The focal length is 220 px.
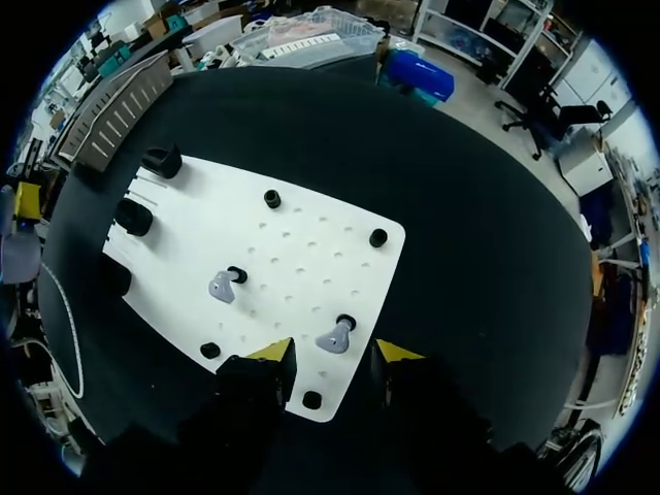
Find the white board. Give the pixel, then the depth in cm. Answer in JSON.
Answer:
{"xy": [300, 259], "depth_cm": 14.9}

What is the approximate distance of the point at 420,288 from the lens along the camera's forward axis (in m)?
0.153

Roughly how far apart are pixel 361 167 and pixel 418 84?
1.036 m

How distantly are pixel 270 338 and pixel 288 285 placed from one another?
1.56 inches

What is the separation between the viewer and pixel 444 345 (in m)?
0.145

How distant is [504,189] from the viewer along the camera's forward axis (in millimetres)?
176

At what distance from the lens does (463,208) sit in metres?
0.168

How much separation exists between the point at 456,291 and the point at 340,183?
0.128m

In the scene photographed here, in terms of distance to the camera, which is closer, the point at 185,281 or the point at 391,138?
the point at 185,281

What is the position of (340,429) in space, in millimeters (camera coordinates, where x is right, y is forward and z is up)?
(5, 130, -131)

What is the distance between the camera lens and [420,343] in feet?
0.476

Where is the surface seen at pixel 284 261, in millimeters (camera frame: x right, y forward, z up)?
(-35, 148, -2)

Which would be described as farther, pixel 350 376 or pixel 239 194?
pixel 239 194

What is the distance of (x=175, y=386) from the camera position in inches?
5.17

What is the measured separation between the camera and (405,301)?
0.496ft

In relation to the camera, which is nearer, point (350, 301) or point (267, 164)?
point (350, 301)

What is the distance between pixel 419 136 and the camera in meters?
0.183

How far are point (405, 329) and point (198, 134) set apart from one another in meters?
0.284
